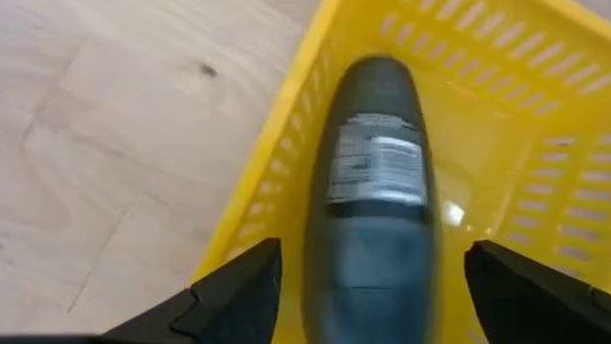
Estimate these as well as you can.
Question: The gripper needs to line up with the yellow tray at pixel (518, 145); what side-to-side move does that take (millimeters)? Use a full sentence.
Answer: For the fingers to line up with the yellow tray at pixel (518, 145), the hand should shift 67 mm right.

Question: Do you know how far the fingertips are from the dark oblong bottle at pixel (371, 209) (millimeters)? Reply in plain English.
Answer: Distance from the fingertips to the dark oblong bottle at pixel (371, 209): 19 mm.

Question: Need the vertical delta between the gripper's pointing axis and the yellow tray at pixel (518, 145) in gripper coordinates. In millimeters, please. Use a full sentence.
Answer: Aligning the fingers with the yellow tray at pixel (518, 145), as seen in the wrist camera, takes a vertical move of 11 mm up.

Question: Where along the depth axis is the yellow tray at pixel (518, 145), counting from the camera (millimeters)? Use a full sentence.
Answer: The camera is separated from the yellow tray at pixel (518, 145) by 170 mm.

